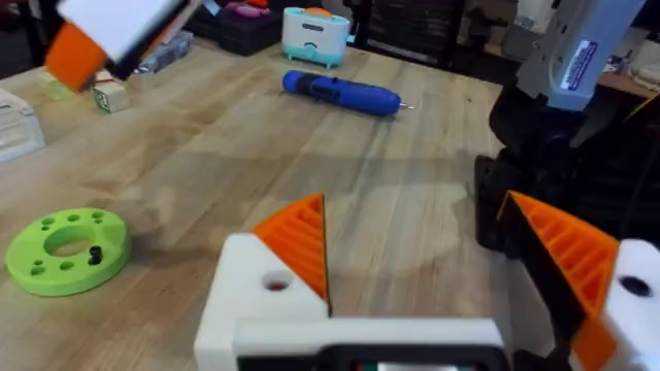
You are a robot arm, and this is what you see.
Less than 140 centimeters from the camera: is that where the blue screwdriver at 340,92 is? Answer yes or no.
Yes

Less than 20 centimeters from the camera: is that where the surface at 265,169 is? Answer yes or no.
No

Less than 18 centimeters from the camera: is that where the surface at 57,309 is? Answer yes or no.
No

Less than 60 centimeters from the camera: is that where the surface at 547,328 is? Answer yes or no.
Yes

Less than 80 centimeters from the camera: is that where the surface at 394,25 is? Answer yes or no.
No

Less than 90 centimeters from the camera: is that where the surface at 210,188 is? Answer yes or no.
Yes

